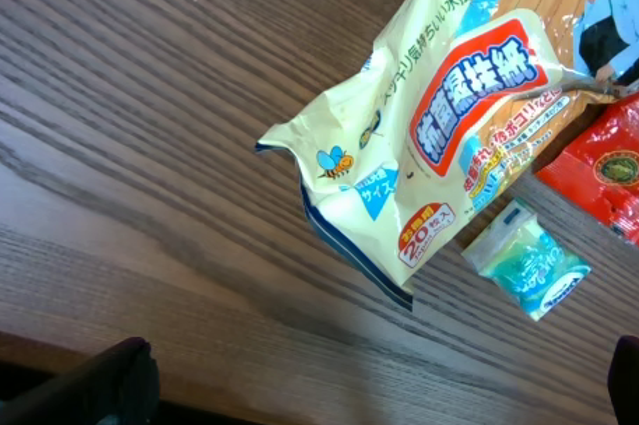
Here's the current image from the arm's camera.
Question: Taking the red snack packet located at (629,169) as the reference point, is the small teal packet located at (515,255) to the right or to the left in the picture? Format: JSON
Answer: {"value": "left"}

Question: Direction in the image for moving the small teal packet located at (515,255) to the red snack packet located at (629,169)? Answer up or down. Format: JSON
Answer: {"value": "up"}

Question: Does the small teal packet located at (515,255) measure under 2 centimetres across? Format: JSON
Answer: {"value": false}

